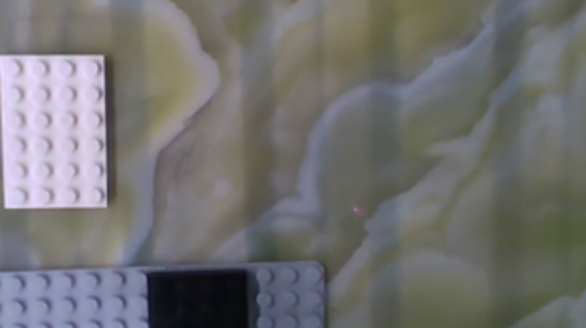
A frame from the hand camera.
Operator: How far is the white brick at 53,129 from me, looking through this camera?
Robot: 25.3 cm
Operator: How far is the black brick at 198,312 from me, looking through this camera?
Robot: 25.8 cm
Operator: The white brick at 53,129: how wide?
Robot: 3.3 cm
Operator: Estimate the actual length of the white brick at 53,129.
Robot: 4.7 cm
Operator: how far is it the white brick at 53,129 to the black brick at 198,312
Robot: 7.3 cm
